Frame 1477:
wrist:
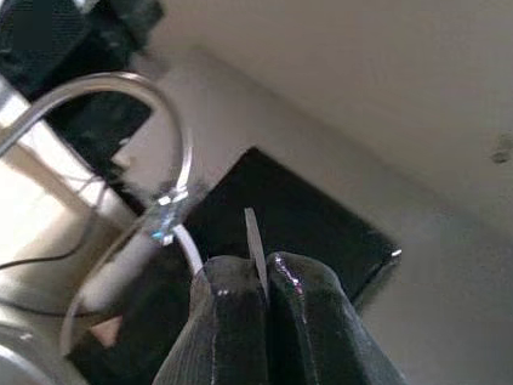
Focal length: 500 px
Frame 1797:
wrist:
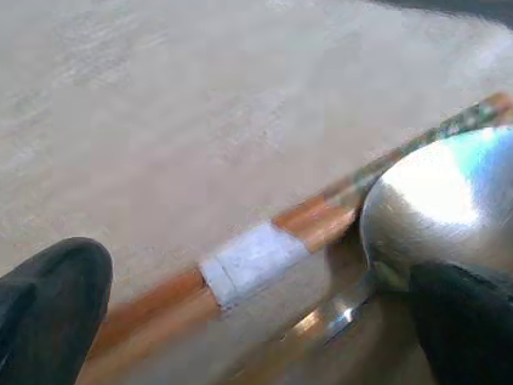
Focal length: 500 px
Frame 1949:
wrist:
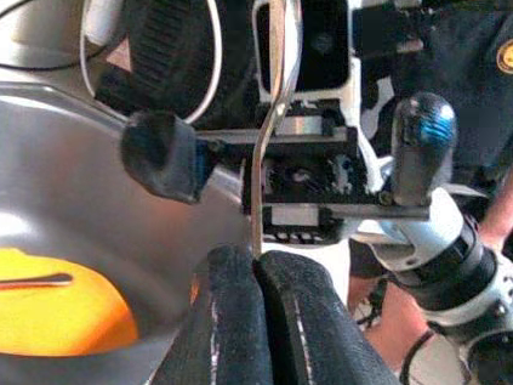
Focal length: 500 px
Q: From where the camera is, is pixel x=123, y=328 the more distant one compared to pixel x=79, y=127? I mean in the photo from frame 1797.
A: no
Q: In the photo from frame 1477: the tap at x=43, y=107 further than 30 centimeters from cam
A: yes
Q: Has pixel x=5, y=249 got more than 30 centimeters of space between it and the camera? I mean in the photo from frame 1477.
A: yes
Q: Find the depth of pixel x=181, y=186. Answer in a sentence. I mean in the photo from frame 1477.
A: Seen from the camera, pixel x=181, y=186 lies at a depth of 42.3 centimeters.
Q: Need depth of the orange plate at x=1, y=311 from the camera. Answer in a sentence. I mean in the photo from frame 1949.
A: The orange plate at x=1, y=311 sits 39.8 centimeters from the camera.
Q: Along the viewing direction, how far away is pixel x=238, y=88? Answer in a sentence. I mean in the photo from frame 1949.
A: Pixel x=238, y=88 has a depth from the camera of 64.6 centimeters.
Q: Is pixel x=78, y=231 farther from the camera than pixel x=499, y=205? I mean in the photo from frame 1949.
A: no
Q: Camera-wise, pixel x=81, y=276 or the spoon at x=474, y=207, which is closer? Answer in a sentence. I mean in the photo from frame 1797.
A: Of pixel x=81, y=276 and the spoon at x=474, y=207, the camera is closer to pixel x=81, y=276.
